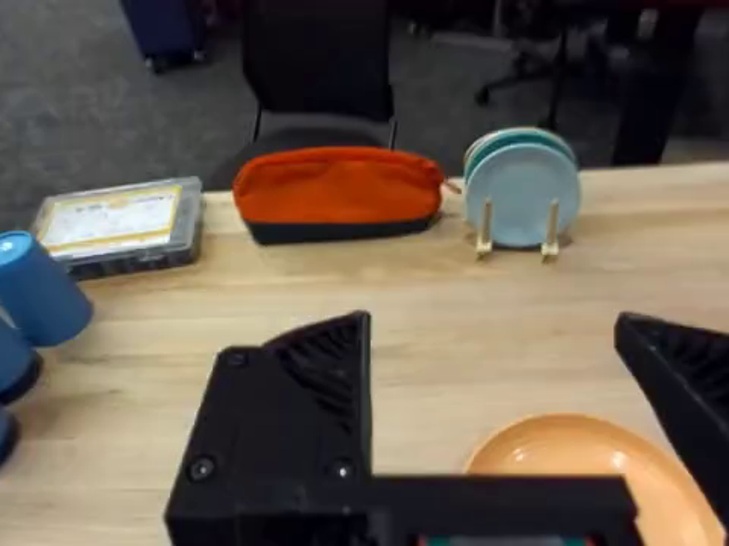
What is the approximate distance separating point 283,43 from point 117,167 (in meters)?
1.38

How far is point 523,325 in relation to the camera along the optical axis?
20.85 inches

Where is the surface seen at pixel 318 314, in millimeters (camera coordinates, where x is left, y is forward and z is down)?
(47, 568, 43)

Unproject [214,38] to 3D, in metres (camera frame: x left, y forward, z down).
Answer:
(0.971, 3.629, -1.526)

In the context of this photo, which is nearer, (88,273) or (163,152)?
(88,273)

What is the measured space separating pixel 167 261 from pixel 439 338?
1.072 feet

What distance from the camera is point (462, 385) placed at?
19.26 inches

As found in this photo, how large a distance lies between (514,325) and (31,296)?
469 mm

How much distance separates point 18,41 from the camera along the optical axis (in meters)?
3.92

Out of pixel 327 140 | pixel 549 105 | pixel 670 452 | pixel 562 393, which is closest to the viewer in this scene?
pixel 670 452

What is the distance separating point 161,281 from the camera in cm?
63.2

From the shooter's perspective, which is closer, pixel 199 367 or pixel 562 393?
pixel 562 393

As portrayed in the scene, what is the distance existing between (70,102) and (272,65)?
207.7cm

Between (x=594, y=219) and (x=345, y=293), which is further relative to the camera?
(x=594, y=219)

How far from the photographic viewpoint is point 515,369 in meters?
0.50

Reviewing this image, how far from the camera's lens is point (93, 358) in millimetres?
562

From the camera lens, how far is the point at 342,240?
0.65 meters

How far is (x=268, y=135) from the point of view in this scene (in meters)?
1.73

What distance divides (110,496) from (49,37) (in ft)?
14.47

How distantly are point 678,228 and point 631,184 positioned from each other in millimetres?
89

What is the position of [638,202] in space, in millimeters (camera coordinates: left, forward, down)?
(-319, 640, -82)

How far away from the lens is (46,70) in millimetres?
3498

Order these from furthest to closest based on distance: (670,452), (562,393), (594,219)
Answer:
(594,219) > (562,393) > (670,452)
